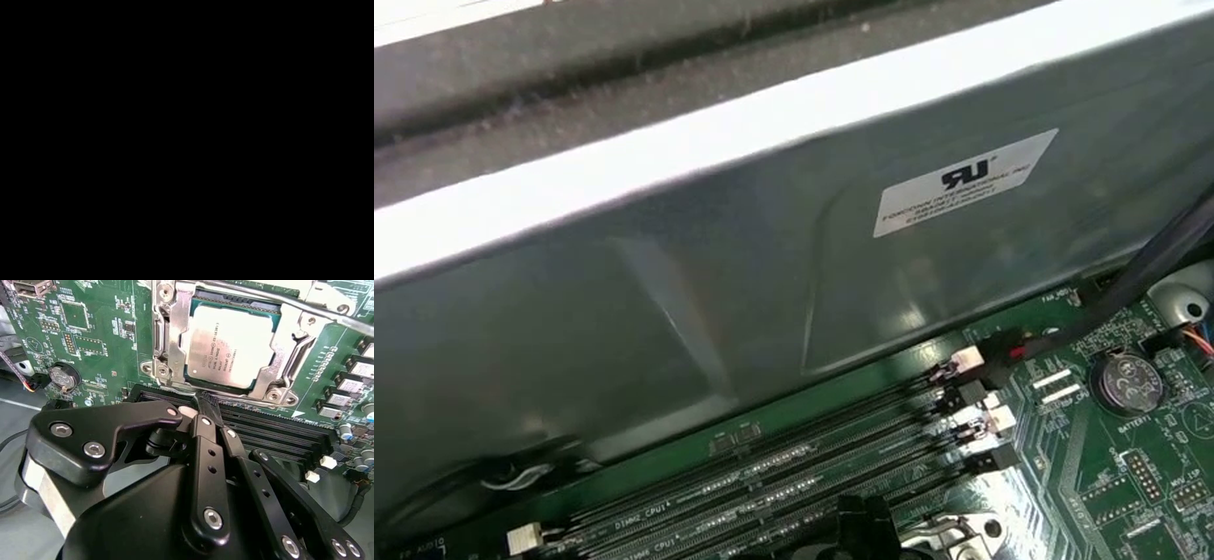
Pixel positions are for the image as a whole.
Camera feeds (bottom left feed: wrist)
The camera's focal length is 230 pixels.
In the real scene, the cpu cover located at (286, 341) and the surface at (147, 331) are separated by 7.6 centimeters, point to point.
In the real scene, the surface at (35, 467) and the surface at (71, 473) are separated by 1.4 centimeters, point to point.
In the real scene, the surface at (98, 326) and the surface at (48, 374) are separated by 7.2 centimeters, point to point.
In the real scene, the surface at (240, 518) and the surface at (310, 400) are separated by 9.7 centimeters, point to point.
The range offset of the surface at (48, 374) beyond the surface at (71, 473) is 11.3 centimeters.
